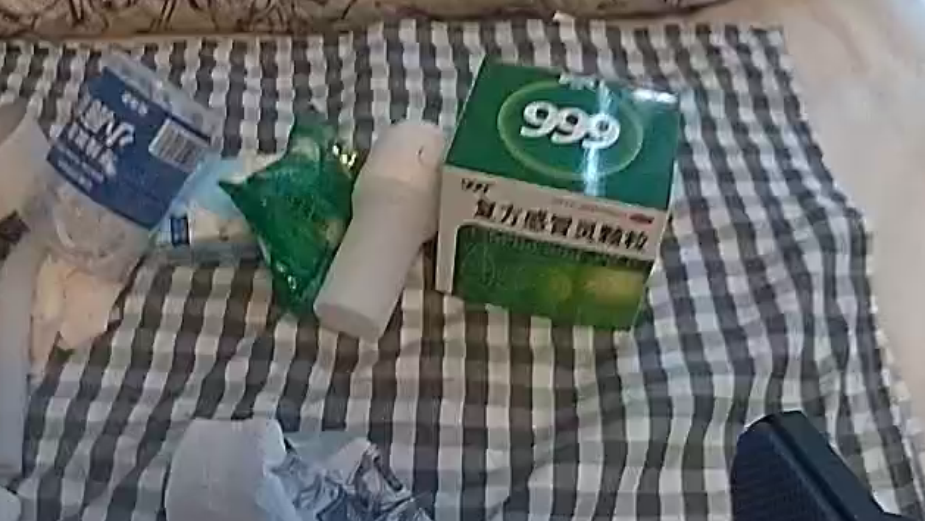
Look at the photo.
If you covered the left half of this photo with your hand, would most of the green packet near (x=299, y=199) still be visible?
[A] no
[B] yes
[A] no
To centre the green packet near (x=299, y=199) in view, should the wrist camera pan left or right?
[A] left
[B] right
[A] left
